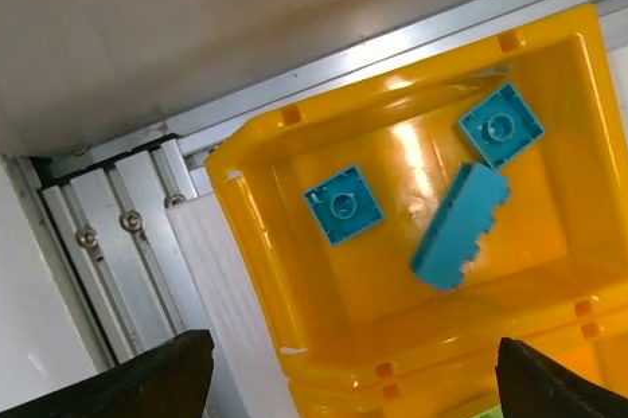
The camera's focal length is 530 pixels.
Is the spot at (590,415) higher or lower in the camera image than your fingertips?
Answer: Lower
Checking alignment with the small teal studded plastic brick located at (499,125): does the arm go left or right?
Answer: right
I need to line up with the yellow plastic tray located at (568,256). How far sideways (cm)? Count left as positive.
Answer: -11.1
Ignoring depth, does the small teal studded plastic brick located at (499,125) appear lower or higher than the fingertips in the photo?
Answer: Higher
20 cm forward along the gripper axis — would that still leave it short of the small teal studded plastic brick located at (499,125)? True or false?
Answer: False
